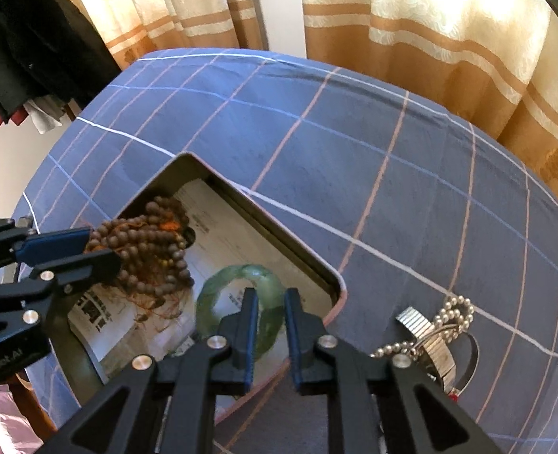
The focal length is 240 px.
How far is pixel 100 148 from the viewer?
25.7cm

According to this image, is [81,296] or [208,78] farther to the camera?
[208,78]

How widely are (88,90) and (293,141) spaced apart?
3.338ft

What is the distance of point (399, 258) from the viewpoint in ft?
0.533

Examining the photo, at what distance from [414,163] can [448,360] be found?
0.534ft

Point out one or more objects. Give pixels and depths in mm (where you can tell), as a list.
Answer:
- blue checked cloth (392, 162): 193 mm
- bangle (233, 293)
- beads (146, 249): 143 mm
- pearls (451, 312): 134 mm

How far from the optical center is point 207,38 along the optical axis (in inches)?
20.39

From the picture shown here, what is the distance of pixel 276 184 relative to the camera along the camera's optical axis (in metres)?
0.197

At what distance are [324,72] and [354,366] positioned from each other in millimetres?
292

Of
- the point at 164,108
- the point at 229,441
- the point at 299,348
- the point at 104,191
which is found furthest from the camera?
the point at 164,108

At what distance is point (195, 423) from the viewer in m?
0.043

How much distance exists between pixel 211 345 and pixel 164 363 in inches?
0.72

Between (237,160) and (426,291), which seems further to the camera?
(237,160)

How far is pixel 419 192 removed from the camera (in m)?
0.180

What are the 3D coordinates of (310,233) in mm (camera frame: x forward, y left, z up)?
(178, -23, -4)

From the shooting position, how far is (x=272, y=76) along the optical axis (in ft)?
0.831

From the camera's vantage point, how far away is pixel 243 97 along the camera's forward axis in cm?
24.5

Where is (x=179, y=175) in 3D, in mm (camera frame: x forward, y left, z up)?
(179, 78, 41)
